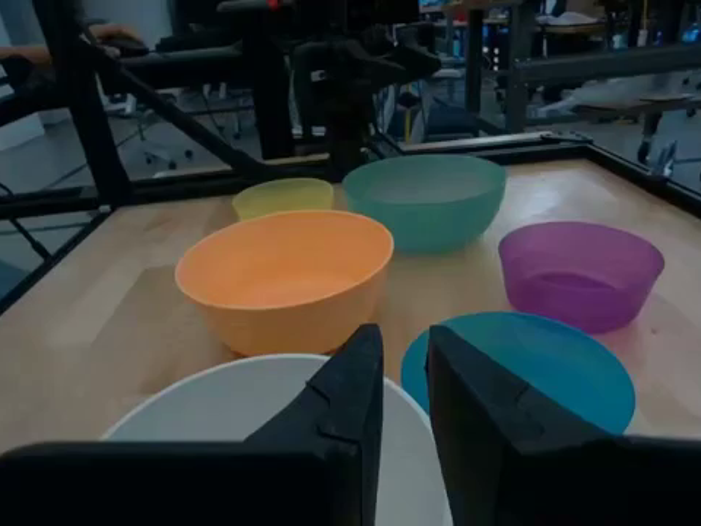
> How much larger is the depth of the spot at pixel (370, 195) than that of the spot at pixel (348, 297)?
~0.213 m
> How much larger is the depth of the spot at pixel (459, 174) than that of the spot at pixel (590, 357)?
~0.264 m
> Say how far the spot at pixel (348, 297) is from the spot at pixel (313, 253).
~0.138 m
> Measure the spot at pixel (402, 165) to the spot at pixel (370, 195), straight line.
~0.065 m
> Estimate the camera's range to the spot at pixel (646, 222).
~0.511 m
